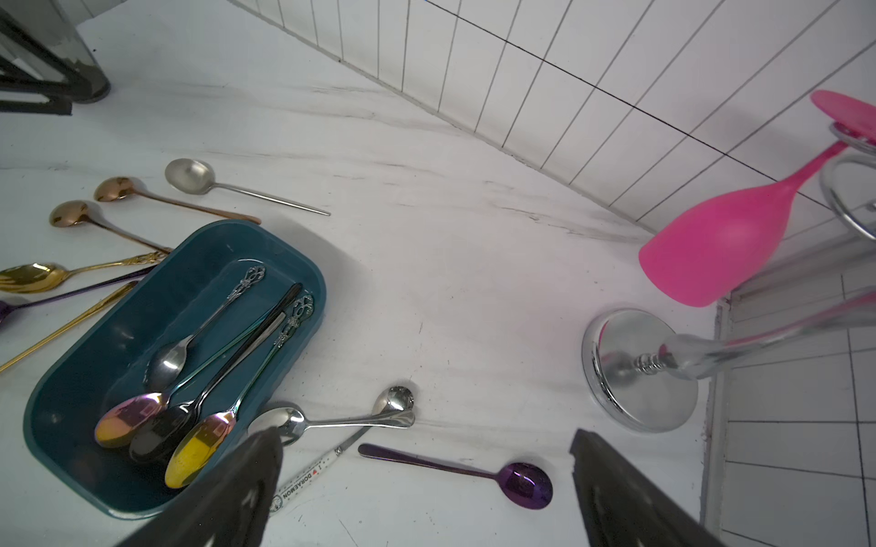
**Looking from the camera, on which side of the slim black metal spoon near <162, 431> would you find the purple spoon near <524, 483>, right or left?**
Right

**Leave the rightmost of the two items and take the other. Which one gets taken, the purple spoon near <524, 483> or the slim black metal spoon near <162, 431>?**
The slim black metal spoon

